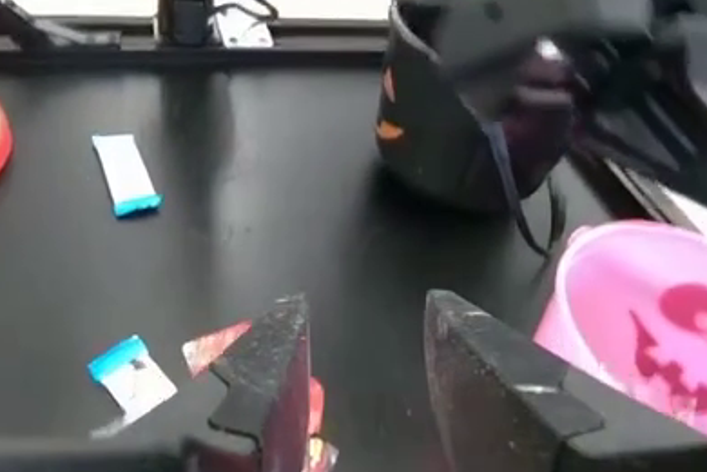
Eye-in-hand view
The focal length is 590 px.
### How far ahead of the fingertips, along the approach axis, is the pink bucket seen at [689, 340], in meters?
0.209 m.

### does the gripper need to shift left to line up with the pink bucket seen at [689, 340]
No.

